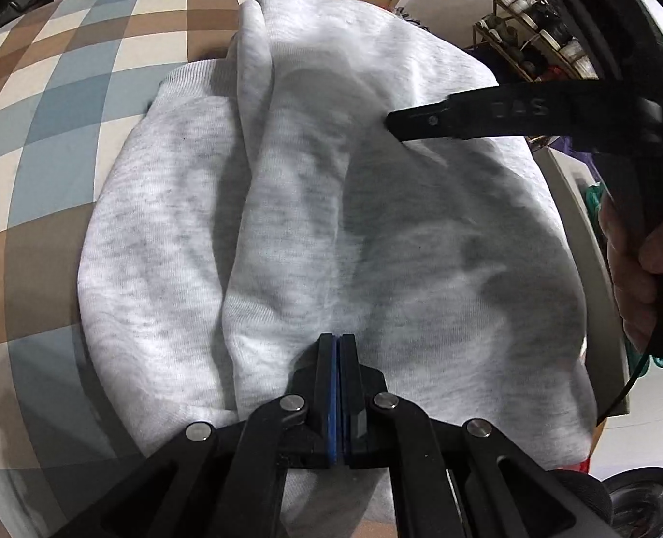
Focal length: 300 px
Q: Which object has the greater depth, the point at column 319, row 370 or the point at column 403, row 291?
A: the point at column 403, row 291
Q: Camera-wise, the point at column 312, row 453 or the point at column 431, row 23, which is closer?
A: the point at column 312, row 453
Q: Is it the point at column 364, row 345 or the point at column 540, row 70 that's farther from the camera?
A: the point at column 540, row 70
Q: Quick one: depth of the point at column 481, row 385? (Unit: inches)
A: 4.5 in
Q: Measure the straight-line distance from the point at column 312, row 453 to the point at column 403, row 291. (Unit: inches)
A: 2.8 in
